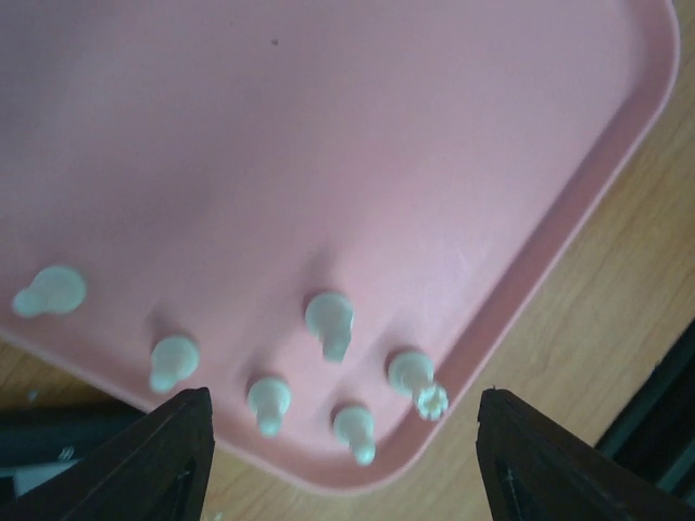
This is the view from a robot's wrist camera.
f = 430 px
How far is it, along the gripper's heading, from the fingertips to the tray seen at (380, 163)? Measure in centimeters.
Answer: About 8.2cm.
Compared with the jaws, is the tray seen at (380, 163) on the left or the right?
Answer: Right.
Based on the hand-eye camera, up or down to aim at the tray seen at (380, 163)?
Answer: Up.
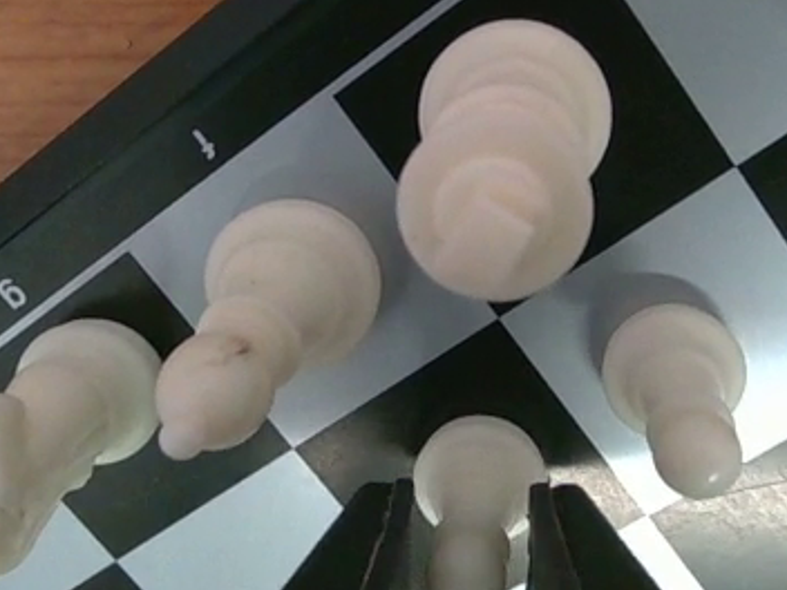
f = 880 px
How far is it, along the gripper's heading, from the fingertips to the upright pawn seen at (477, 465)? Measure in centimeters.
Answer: About 0.6cm.
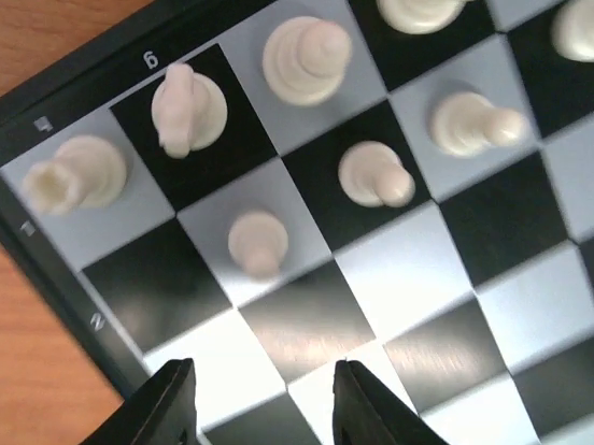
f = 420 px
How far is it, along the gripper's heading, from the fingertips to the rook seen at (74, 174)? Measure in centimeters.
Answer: About 0.8cm.
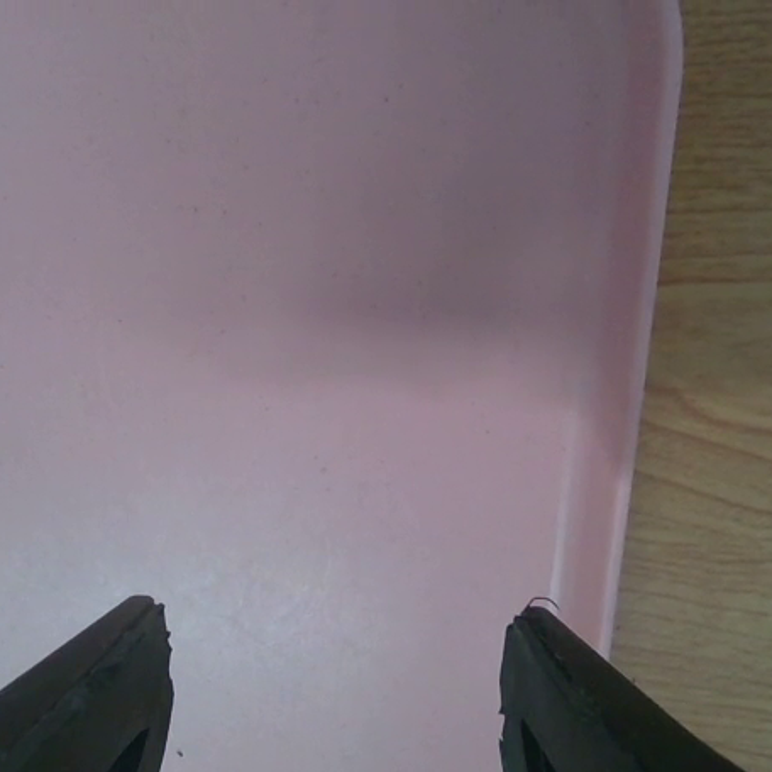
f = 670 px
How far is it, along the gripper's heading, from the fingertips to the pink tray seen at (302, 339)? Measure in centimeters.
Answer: About 5.2cm.
